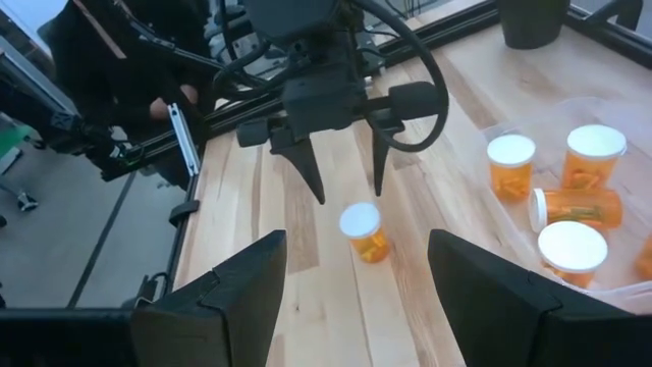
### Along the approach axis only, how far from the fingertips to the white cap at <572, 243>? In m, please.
0.135

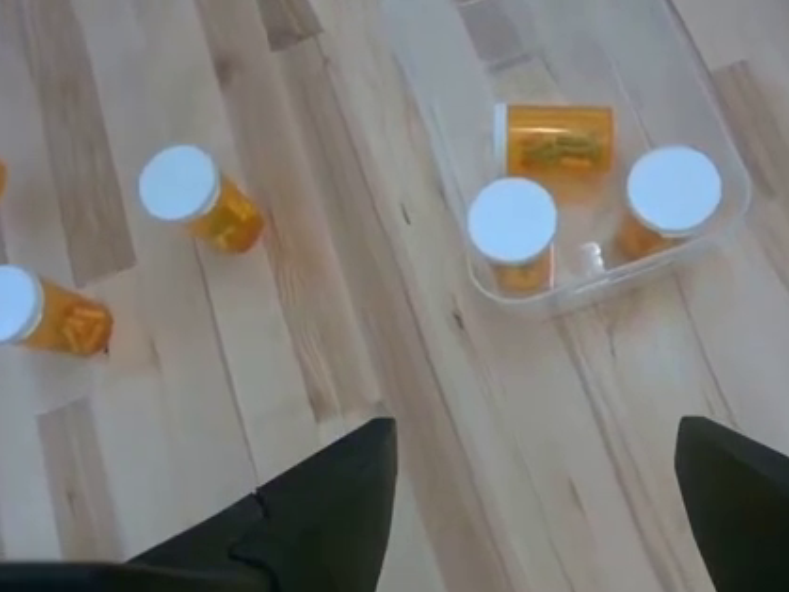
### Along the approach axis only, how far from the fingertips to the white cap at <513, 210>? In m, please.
0.213

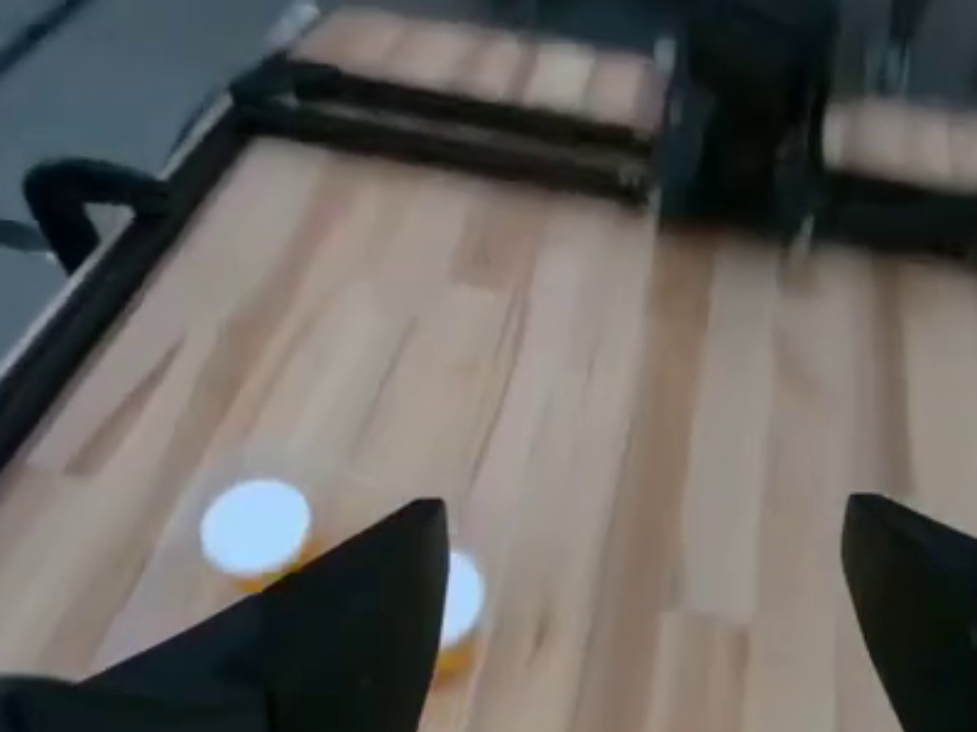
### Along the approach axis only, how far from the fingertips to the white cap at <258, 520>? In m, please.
0.201

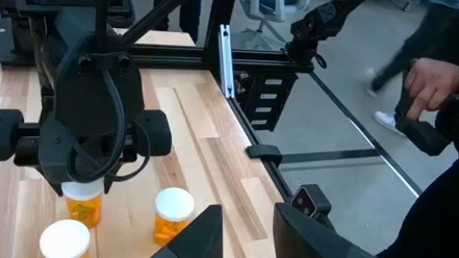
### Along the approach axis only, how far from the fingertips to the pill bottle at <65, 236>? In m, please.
0.186

